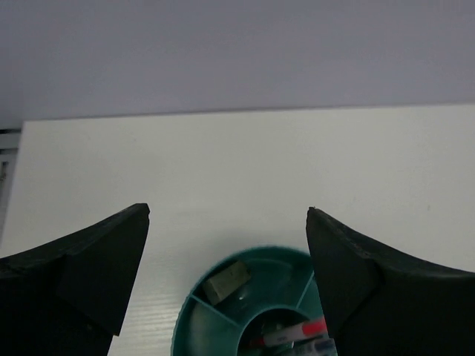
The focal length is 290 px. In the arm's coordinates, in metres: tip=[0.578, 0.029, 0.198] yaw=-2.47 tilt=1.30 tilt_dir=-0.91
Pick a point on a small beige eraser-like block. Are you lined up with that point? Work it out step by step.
Small beige eraser-like block: pixel (225, 282)
Going straight down, the gripper lands at: (221, 263)
Error right in the picture ~ 0.004 m
Error up in the picture ~ -0.025 m
Picture right, in the arm's axes = (cos(yaw), sin(yaw)) = (cos(-2.47), sin(-2.47)) = (-0.783, -0.622)
Picture up, in the arm's axes = (-sin(yaw), cos(yaw)) = (0.622, -0.783)
Move = error right * picture right + error up * picture up = 0.004 * (-0.783, -0.622) + (-0.025) * (0.622, -0.783) = (-0.019, 0.017) m
Goal = tip + move = (0.578, 0.029) + (-0.019, 0.017) = (0.559, 0.046) m
Distance to move = sqrt((-0.019)**2 + 0.017**2) = 0.025 m
Lined up (within 0.02 m)? 0.025 >= 0.02, so no
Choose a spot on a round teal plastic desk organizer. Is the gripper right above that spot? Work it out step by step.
Round teal plastic desk organizer: pixel (294, 302)
Going straight down, the gripper lands at: (221, 263)
Error right in the picture ~ 0.053 m
Error up in the picture ~ -0.040 m
Picture right, in the arm's axes = (cos(yaw), sin(yaw)) = (cos(-2.47), sin(-2.47)) = (-0.783, -0.622)
Picture up, in the arm's axes = (-sin(yaw), cos(yaw)) = (0.622, -0.783)
Move = error right * picture right + error up * picture up = 0.053 * (-0.783, -0.622) + (-0.040) * (0.622, -0.783) = (-0.066, -0.002) m
Goal = tip + move = (0.578, 0.029) + (-0.066, -0.002) = (0.512, 0.027) m
Distance to move = sqrt((-0.066)**2 + (-0.002)**2) = 0.066 m
Lined up (within 0.02 m)? 0.066 >= 0.02, so no
